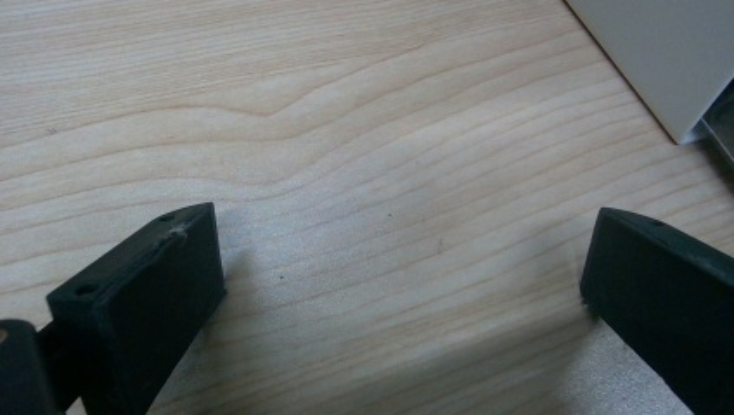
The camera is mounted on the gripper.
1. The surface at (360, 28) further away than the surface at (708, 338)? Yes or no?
Yes
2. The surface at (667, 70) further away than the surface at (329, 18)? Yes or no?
No
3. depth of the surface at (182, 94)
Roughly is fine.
Estimated at 0.13 meters.
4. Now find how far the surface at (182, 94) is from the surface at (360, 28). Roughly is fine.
Around 0.07 meters.
